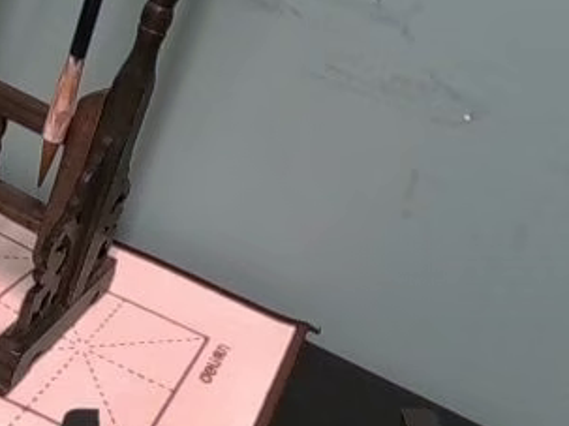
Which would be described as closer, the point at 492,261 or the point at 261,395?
the point at 261,395

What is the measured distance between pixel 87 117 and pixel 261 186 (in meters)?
0.15

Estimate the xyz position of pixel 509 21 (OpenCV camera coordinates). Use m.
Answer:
(0.111, -0.095, 0.376)

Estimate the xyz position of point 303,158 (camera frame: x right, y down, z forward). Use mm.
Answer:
(10, -31, 421)

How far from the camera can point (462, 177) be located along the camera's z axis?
409 mm

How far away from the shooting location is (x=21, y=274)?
38.3 cm

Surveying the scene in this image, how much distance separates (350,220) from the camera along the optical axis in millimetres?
428

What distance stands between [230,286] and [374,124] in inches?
5.22

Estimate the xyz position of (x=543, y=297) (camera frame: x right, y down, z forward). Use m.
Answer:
(0.142, 0.047, 0.424)

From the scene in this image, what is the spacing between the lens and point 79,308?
36.3 cm

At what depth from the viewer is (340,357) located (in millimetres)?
431

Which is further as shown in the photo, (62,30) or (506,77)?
(62,30)

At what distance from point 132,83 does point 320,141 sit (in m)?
0.14

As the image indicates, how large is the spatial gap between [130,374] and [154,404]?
0.02 metres

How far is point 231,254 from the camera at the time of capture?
0.45 meters

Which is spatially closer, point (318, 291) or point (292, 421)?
point (292, 421)

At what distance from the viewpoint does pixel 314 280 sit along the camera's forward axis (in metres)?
0.44

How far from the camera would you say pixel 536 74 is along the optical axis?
1.258 ft

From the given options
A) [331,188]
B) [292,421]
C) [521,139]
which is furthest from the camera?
[331,188]

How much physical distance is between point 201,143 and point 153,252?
0.08 m

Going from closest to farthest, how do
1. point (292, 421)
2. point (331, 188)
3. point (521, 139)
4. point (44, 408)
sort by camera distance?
1. point (44, 408)
2. point (292, 421)
3. point (521, 139)
4. point (331, 188)

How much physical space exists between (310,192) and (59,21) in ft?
0.57

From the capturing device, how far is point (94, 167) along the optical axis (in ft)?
0.99
